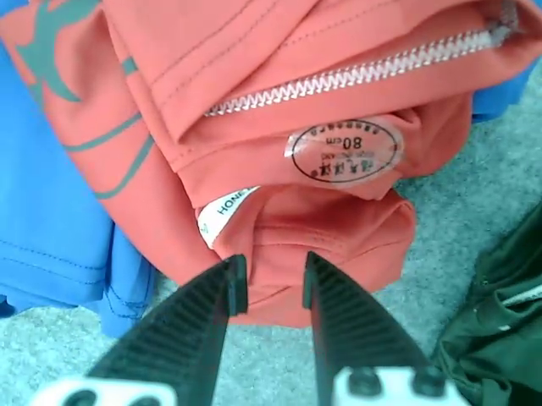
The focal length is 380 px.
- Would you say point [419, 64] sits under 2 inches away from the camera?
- Nope
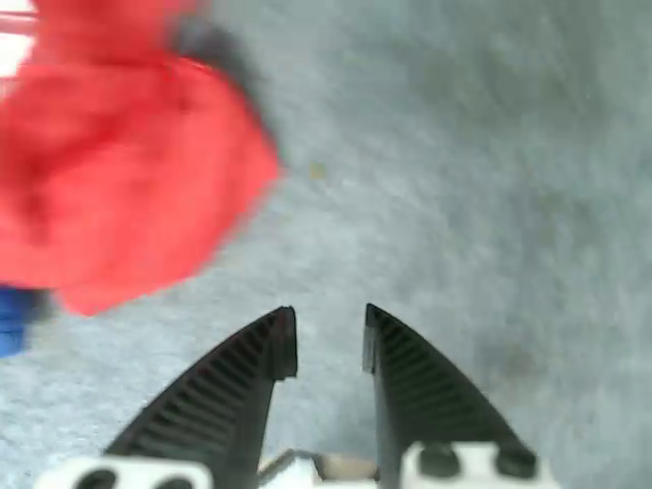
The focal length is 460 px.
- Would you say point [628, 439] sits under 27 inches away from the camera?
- Yep
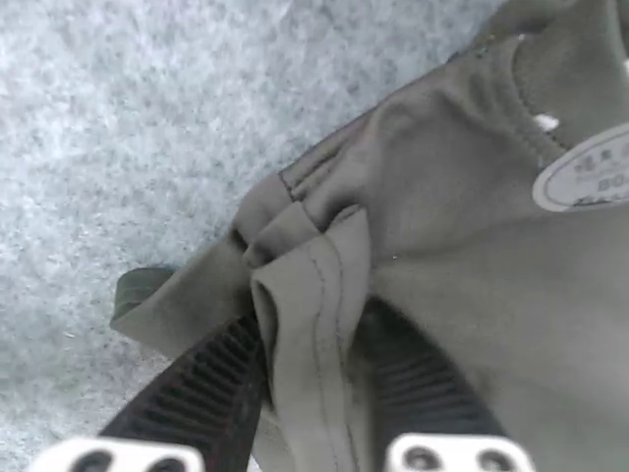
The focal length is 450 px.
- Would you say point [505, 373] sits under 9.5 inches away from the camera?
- Yep
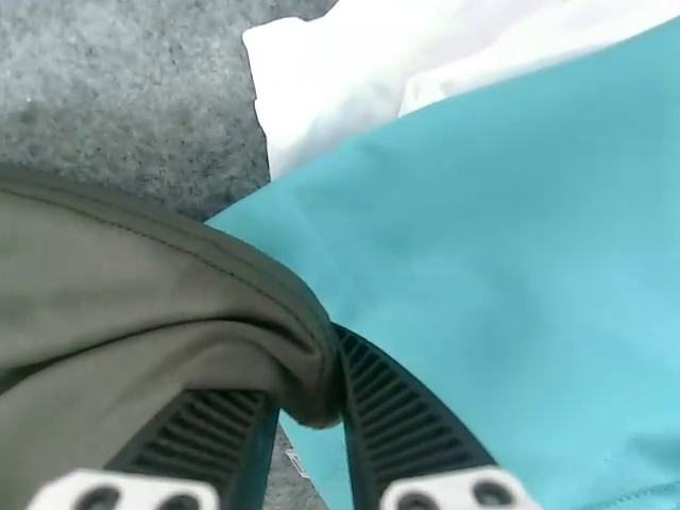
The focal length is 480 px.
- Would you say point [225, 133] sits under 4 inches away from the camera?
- Nope
